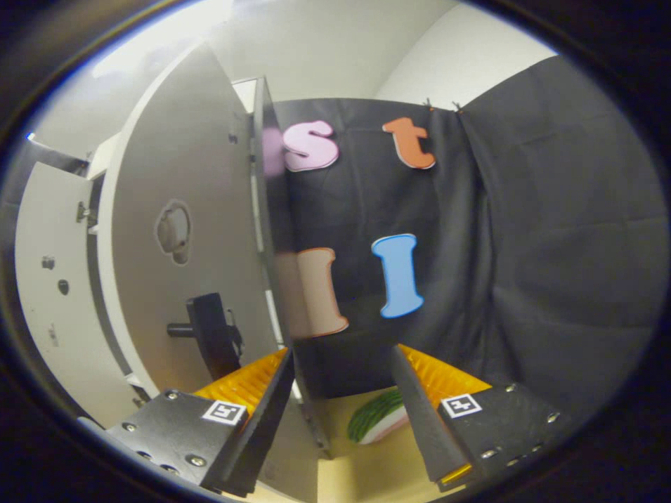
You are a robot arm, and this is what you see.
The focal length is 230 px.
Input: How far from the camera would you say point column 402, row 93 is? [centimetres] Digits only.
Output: 137.5
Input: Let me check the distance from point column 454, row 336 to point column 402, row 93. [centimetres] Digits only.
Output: 199.1
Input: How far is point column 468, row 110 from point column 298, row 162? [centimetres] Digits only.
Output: 88.6
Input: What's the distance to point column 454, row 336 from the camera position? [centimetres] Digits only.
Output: 75.6
